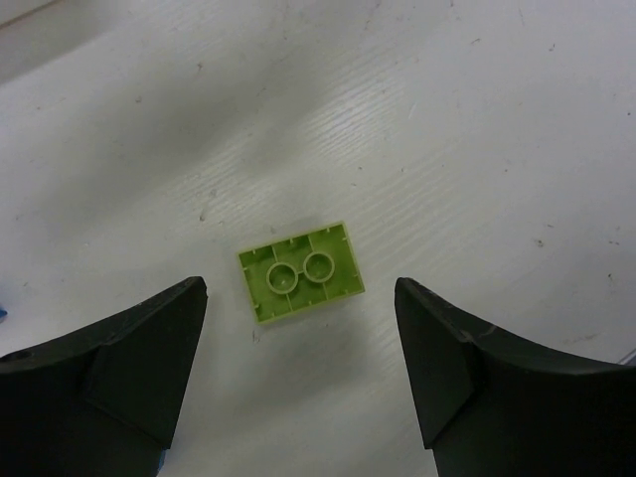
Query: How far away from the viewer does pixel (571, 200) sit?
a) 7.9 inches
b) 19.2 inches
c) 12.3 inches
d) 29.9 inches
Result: a
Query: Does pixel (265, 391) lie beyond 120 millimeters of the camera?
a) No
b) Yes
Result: b
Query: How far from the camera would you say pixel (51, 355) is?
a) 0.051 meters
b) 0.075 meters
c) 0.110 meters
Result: b
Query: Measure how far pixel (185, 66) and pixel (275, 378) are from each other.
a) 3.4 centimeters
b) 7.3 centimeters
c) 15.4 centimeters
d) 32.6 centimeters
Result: c
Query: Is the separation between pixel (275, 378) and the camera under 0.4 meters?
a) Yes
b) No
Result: a
